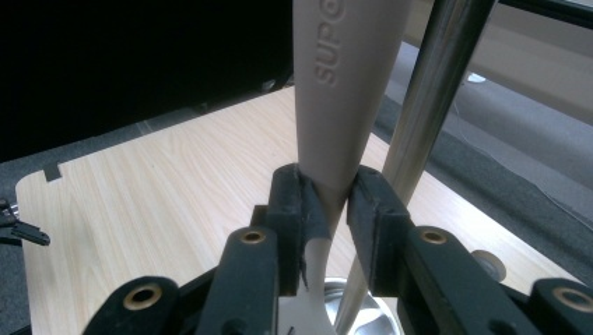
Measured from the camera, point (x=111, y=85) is 68.6 cm away.
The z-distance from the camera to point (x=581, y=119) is 132.2 cm.
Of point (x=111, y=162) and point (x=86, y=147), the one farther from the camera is point (x=86, y=147).
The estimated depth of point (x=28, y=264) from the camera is 39.8 cm.
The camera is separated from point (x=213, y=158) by 55.0 cm.
